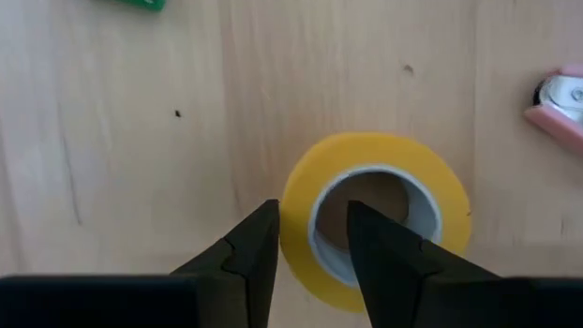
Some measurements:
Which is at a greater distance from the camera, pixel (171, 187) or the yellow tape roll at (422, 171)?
pixel (171, 187)
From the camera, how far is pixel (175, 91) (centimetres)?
11.6
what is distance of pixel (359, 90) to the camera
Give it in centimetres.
11.4
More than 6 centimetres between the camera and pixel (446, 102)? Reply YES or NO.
YES
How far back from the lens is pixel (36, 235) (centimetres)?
12.5
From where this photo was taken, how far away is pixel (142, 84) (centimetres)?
11.6
